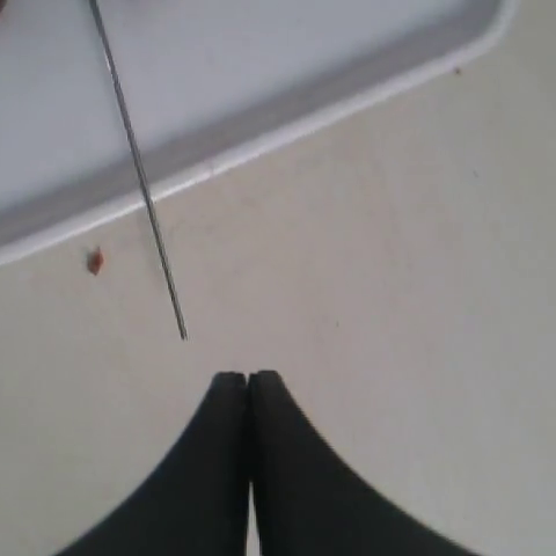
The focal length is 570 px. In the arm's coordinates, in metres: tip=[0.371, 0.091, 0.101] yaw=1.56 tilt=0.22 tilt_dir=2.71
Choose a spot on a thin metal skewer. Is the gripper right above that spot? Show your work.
Thin metal skewer: pixel (103, 35)
Spot straight below the gripper: (211, 290)
Gap right in the picture ≈ -0.044 m
Gap up in the picture ≈ 0.101 m
Picture right, in the arm's axes = (cos(yaw), sin(yaw)) = (cos(1.56), sin(1.56)) = (0.011, 1.000)
Picture up, in the arm's axes = (-sin(yaw), cos(yaw)) = (-1.000, 0.011)
Move = gap right · picture right + gap up · picture up = -0.044 · (0.011, 1.000) + 0.101 · (-1.000, 0.011) = (-0.101, -0.043) m
Target = tip + move = (0.371, 0.091) + (-0.101, -0.043) = (0.270, 0.048) m
Distance to move = √((-0.101)² + (-0.043)²) = 0.110 m
Lined up (within 0.02 m)? 0.110 ≥ 0.02, so no
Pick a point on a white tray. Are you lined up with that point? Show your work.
White tray: pixel (0, 159)
Spot straight below the gripper: (211, 290)
Gap right in the picture ≈ -0.084 m
Gap up in the picture ≈ 0.052 m
Picture right, in the arm's axes = (cos(yaw), sin(yaw)) = (cos(1.56), sin(1.56)) = (0.011, 1.000)
Picture up, in the arm's axes = (-sin(yaw), cos(yaw)) = (-1.000, 0.011)
Move = gap right · picture right + gap up · picture up = -0.084 · (0.011, 1.000) + 0.052 · (-1.000, 0.011) = (-0.053, -0.083) m
Target = tip + move = (0.371, 0.091) + (-0.053, -0.083) = (0.318, 0.008) m
Distance to move = √((-0.053)² + (-0.083)²) = 0.098 m
Lined up (within 0.02 m)? 0.098 ≥ 0.02, so no
